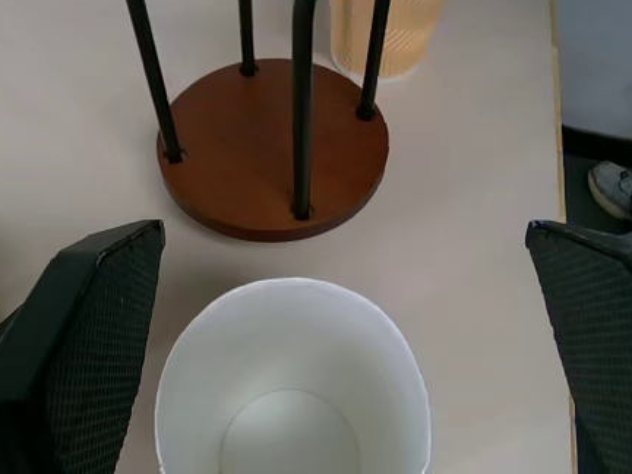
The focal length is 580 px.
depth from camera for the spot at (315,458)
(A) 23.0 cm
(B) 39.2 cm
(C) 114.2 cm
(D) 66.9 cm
(A) 23.0 cm
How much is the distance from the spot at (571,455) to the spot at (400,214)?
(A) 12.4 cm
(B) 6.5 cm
(A) 12.4 cm
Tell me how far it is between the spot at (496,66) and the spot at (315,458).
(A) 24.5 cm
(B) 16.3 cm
(A) 24.5 cm
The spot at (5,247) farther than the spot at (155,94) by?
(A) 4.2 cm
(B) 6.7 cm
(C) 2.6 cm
(A) 4.2 cm
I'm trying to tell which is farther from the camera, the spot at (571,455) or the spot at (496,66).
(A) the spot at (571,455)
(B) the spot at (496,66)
(B) the spot at (496,66)
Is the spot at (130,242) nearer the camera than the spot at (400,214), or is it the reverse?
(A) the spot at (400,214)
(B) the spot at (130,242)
(B) the spot at (130,242)
